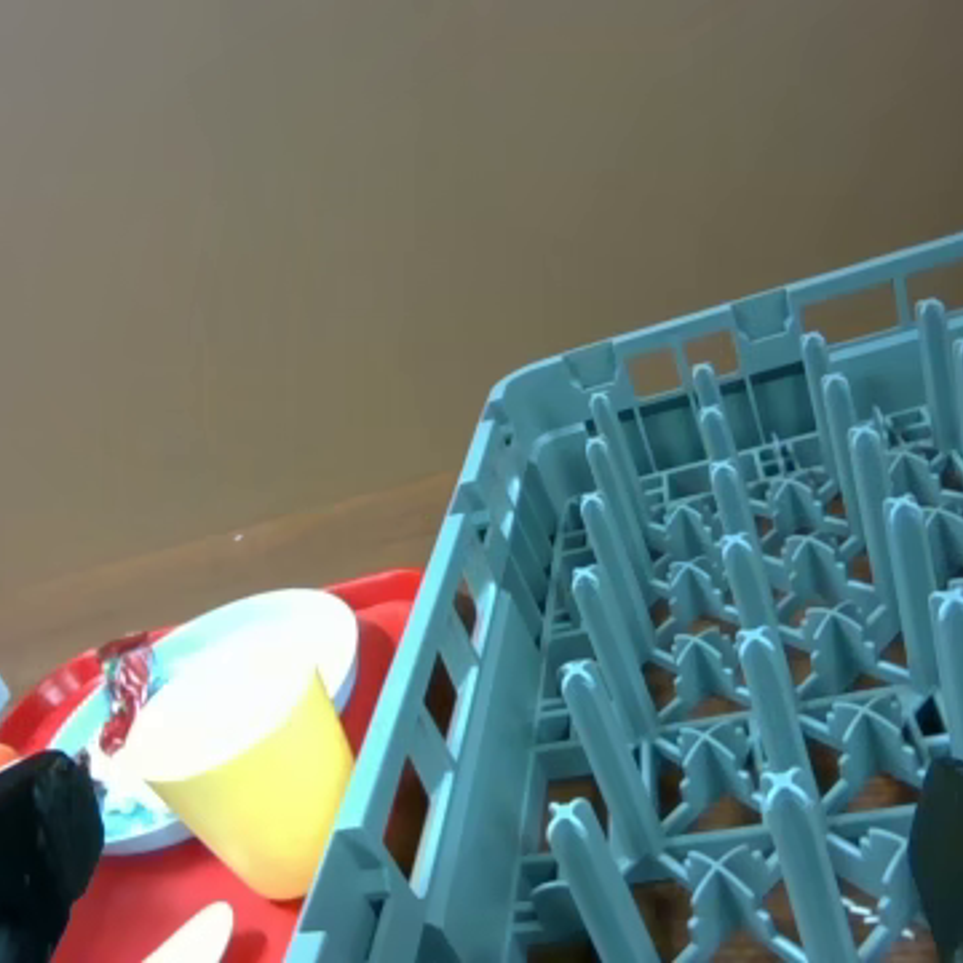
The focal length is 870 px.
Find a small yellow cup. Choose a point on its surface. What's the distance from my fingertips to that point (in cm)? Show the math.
Where the fingertips would meet: pixel (495, 797), depth ~ 9.5 cm
Small yellow cup: pixel (234, 747), depth ~ 29.8 cm
Ahead = object depth - fingertip depth = 29.8 - 9.5 = 20.3 cm
Right of the fingertips ~ -9.0 cm
Down from the fingertips ~ 5.8 cm
Straight-line distance = sqrt(ahead**2 + right**2 + down**2) = sqrt(20.3**2 + (-9.0)**2 + 5.8**2) = 23.0 cm
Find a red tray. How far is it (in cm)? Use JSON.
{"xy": [151, 886], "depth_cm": 36.4}
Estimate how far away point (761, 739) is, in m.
0.30
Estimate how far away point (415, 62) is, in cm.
54.6
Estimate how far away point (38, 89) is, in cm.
59.2
